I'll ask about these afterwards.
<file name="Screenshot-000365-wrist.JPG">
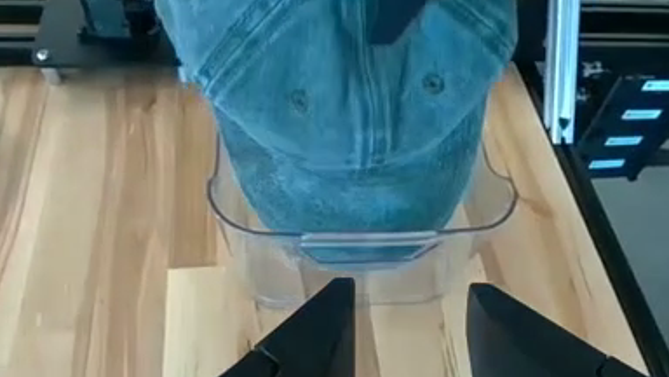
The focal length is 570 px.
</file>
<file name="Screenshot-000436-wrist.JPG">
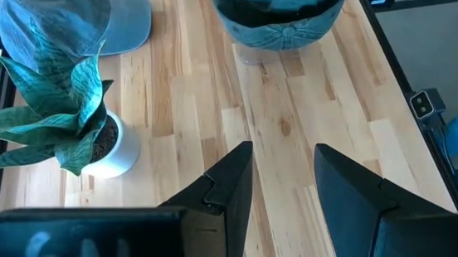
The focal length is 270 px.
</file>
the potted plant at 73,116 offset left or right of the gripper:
23.2cm to the left
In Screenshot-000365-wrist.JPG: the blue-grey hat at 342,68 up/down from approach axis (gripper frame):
3.3cm up
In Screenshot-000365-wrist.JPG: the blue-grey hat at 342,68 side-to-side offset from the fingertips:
2.3cm to the left
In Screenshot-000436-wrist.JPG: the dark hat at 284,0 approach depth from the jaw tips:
28.5cm
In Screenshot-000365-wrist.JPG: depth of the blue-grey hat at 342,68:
21.7cm
